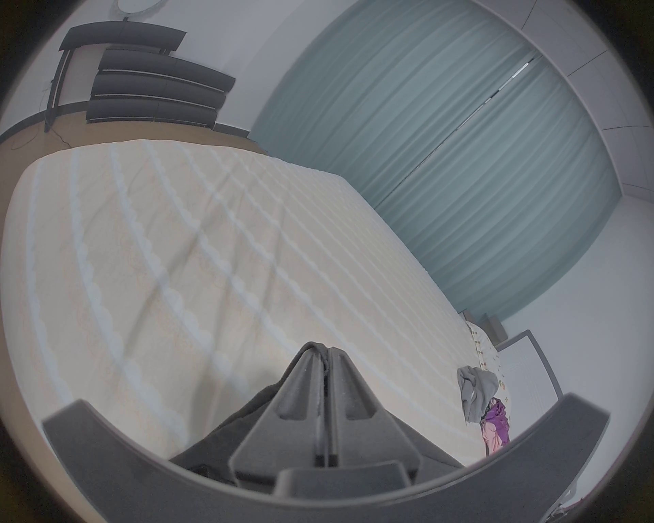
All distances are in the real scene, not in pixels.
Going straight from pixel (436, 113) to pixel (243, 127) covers 1944 mm.
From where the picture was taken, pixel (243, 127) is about 1613 mm away.
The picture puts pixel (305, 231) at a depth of 405 mm.
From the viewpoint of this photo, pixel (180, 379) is 114 mm away.
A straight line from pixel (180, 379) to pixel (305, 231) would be 351 mm long.
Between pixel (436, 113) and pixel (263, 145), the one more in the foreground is pixel (436, 113).
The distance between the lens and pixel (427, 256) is 1406 mm.
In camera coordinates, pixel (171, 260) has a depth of 170 mm.
